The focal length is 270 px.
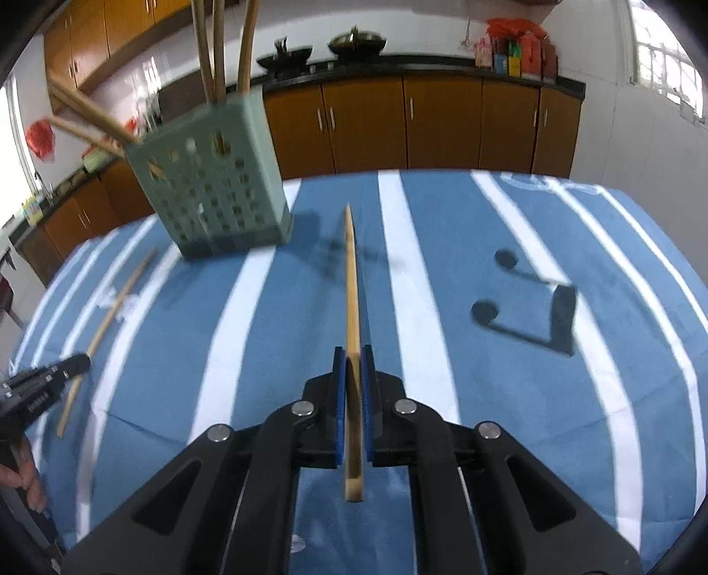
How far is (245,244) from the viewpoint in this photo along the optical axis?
0.814 ft

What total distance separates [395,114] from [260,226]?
118.8 cm

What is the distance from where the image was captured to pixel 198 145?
0.168m

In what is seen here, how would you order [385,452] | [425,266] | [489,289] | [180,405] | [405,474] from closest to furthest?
[385,452] → [405,474] → [180,405] → [489,289] → [425,266]

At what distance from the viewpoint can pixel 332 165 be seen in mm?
1277

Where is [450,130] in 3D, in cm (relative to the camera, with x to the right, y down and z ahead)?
(49.2, -79.9, 114.4)

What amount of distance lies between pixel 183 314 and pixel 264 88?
4.033ft

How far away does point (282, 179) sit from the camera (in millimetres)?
1308

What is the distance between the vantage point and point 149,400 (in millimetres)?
146

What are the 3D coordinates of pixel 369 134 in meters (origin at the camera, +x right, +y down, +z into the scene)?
(0.080, -0.744, 1.165)

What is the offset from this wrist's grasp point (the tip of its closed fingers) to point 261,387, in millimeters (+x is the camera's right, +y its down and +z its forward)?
(-57, 24, 23)

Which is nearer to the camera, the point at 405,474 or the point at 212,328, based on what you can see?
the point at 405,474

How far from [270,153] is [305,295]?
0.129 m

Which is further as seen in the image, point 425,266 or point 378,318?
point 425,266

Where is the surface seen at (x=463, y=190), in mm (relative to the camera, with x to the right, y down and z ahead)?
(134, -119, 294)

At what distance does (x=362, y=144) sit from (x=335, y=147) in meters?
0.131

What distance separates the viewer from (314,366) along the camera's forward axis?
0.524 feet

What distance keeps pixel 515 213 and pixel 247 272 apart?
284 mm

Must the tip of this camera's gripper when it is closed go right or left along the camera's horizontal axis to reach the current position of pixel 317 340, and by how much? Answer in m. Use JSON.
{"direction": "left", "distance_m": 0.024}

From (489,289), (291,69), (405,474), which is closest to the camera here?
(405,474)

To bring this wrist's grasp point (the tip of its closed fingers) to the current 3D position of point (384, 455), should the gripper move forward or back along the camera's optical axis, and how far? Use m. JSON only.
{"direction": "back", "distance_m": 0.069}

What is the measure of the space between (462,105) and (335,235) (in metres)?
1.289

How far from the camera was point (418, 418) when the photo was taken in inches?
2.65

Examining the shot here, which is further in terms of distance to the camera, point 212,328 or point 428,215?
point 428,215

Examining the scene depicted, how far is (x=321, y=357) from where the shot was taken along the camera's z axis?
0.163 meters

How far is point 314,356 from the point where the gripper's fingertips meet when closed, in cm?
4.4

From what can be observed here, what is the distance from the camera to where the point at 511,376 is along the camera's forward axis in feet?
0.447
